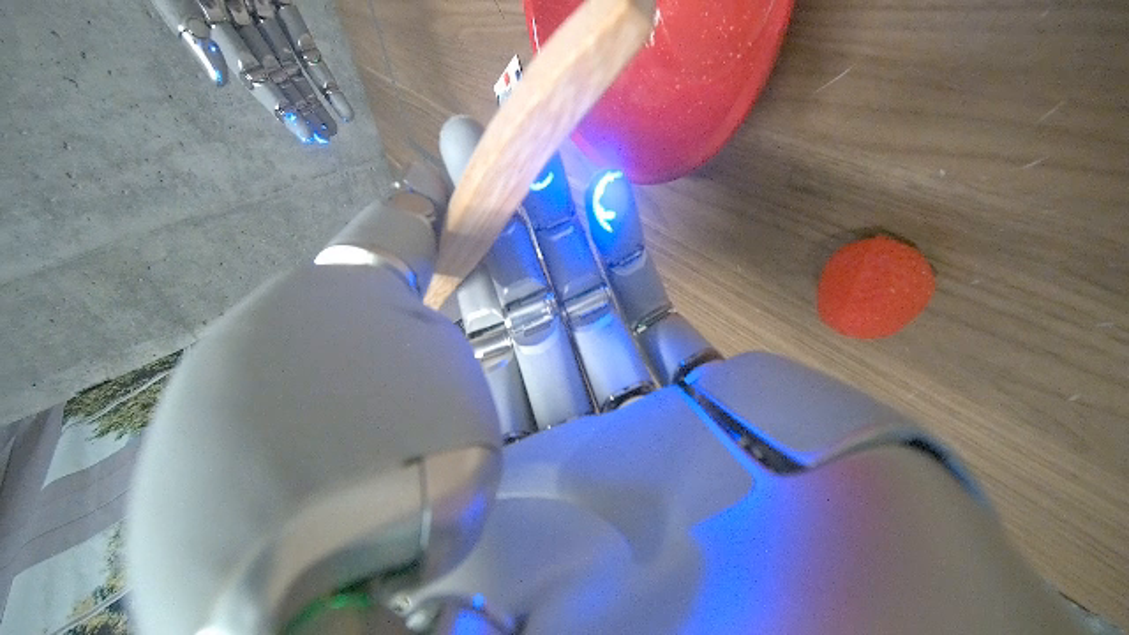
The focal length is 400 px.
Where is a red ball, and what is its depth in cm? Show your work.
Position in the image: (875, 281)
Endpoints: (875, 237), (875, 337)
Size in pixels = 337 - 237 = 100 px
True size ≈ 4.1 cm
Depth = focal length · true size / size in pixels = 400 · 4.1 / 100 = 16.4 cm
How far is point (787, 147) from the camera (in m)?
0.204
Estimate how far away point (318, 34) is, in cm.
74.4
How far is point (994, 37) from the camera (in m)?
0.136
